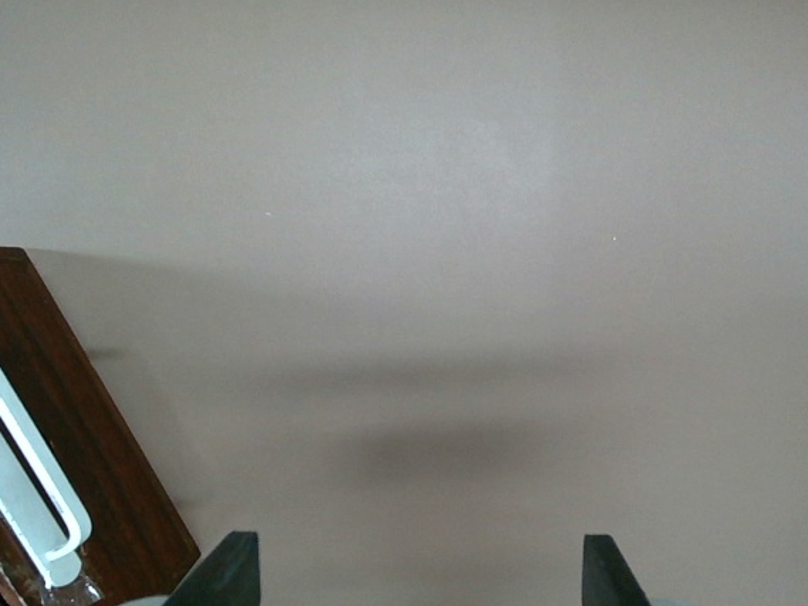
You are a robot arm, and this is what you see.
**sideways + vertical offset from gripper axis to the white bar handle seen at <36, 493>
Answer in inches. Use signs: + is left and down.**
+11.6, +3.9

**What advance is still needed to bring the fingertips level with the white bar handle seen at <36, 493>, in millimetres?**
226

